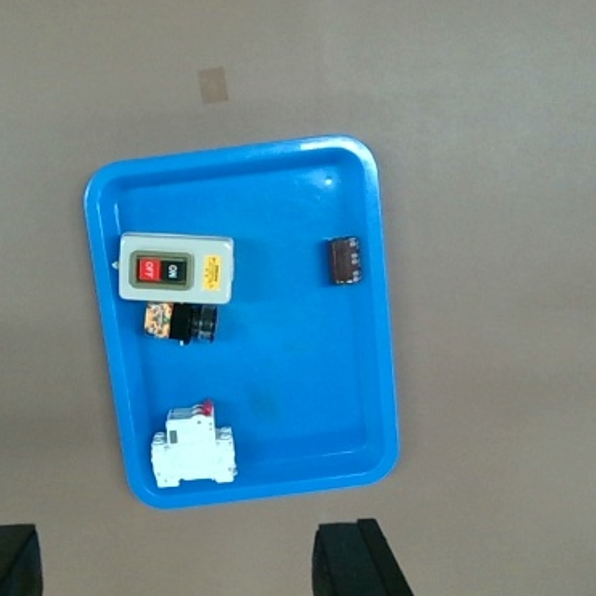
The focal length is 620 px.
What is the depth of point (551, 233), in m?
0.593
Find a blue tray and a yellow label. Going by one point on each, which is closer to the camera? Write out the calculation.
Blue tray: pixel (296, 373), depth ~ 61.4 cm
Yellow label: pixel (214, 264), depth ~ 54.2 cm
Comparison: 54.2 < 61.4
Closer: yellow label
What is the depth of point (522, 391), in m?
0.621
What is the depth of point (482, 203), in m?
0.587
